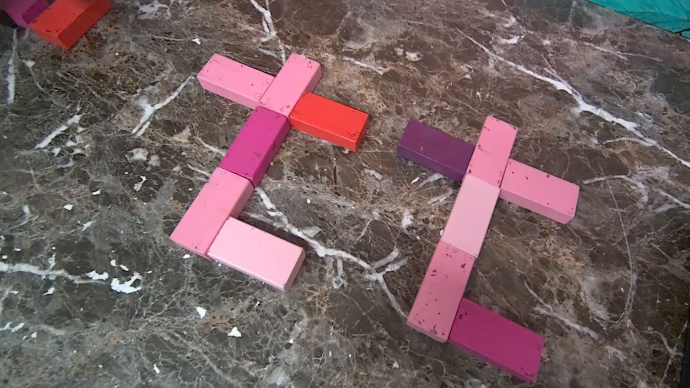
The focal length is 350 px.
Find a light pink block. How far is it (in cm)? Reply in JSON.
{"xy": [219, 202], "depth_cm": 25.5}
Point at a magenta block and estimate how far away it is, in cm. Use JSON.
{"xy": [264, 134], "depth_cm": 27.9}
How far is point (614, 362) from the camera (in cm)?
24.5
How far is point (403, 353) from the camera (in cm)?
23.8
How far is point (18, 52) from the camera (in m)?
0.31
